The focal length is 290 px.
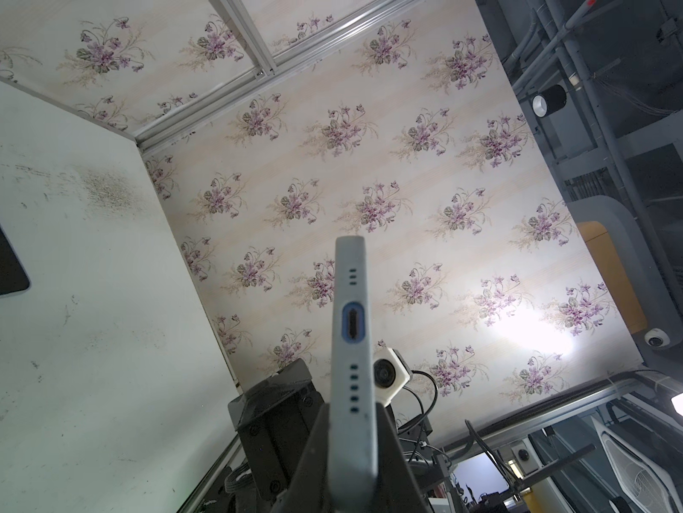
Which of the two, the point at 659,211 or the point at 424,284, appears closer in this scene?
the point at 424,284

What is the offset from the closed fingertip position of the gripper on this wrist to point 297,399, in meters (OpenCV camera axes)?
(-0.040, 0.062, 0.150)

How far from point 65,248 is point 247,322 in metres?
0.426

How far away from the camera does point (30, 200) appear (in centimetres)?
45.0

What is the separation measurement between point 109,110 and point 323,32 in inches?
21.15

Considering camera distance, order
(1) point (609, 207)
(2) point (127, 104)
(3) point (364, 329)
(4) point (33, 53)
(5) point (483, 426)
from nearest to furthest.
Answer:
(3) point (364, 329) < (4) point (33, 53) < (2) point (127, 104) < (5) point (483, 426) < (1) point (609, 207)

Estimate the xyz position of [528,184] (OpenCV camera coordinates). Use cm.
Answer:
(48.7, -17.4, 72.6)

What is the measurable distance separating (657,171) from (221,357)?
2968 millimetres

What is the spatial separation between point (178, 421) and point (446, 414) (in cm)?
62.2

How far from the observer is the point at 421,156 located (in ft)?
2.470

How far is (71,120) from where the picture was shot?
0.582 m

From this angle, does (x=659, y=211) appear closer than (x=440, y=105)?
No

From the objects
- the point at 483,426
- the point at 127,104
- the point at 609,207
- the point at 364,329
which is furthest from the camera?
the point at 609,207

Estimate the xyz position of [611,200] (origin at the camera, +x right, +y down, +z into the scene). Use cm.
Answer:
(188.0, -36.5, 191.6)

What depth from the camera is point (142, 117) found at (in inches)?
29.13

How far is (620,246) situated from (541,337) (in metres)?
1.888

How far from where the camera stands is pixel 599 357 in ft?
2.304

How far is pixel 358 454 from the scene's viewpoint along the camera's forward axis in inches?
2.55

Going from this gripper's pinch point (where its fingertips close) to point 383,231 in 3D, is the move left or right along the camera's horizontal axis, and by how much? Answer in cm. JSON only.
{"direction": "right", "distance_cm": 11.0}

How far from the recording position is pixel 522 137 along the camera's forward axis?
72.4 centimetres

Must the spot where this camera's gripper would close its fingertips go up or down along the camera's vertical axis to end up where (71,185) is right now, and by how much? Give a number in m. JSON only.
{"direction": "up", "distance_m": 0.167}

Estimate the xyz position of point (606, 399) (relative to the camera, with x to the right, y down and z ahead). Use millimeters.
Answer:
(647, 325, 678)

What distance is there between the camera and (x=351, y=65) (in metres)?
0.758

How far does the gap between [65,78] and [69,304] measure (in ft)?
1.404

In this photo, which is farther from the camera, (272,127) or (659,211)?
(659,211)

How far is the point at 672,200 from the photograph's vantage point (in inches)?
75.64

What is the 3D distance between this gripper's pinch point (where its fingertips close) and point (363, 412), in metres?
0.030
